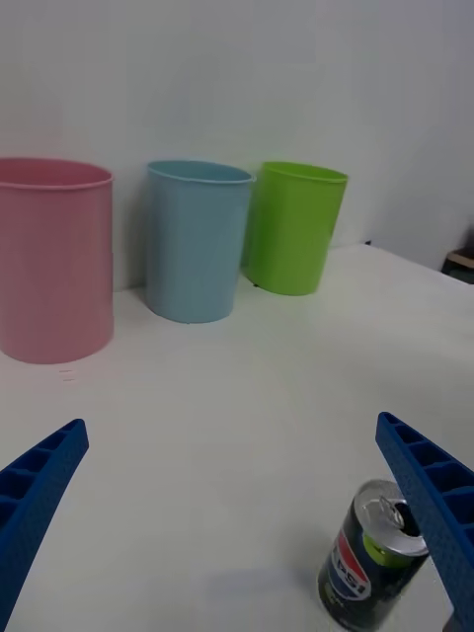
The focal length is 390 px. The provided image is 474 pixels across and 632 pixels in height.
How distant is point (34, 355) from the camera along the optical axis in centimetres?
48.5

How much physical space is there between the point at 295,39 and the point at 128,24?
30.6 centimetres

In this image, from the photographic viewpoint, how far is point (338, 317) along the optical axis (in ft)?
2.306

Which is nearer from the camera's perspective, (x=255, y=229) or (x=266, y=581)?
(x=266, y=581)

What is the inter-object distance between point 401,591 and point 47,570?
25.1 cm

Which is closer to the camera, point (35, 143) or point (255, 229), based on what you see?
point (35, 143)

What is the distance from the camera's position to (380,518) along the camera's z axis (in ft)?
0.804

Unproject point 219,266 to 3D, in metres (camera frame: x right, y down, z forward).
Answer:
(-0.024, -0.079, 0.591)

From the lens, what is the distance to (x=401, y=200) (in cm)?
113.2

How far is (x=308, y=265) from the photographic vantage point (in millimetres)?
735

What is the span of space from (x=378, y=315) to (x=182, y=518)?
1.762 feet

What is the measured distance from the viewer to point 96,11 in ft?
1.585

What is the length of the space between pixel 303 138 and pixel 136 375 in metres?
0.590

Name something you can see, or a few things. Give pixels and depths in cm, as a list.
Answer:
- aluminum can [373,563]: 23.8 cm

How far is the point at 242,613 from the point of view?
0.911 ft

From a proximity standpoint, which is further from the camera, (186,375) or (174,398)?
(186,375)

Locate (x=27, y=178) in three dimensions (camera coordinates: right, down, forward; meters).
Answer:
(-0.274, -0.184, 0.506)

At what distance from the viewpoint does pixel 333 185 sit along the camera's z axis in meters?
0.660
